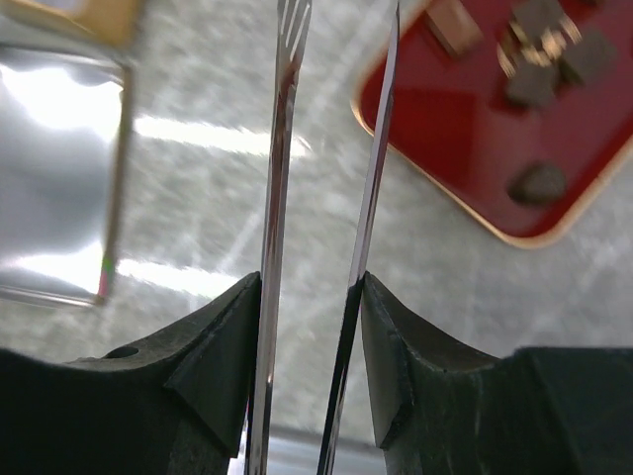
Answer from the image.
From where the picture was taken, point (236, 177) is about 29 centimetres away.
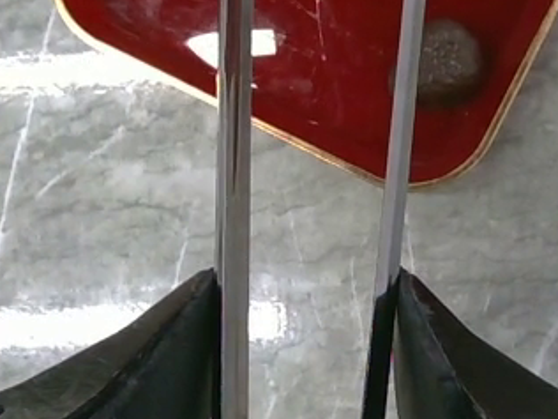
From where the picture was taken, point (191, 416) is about 12 centimetres away.
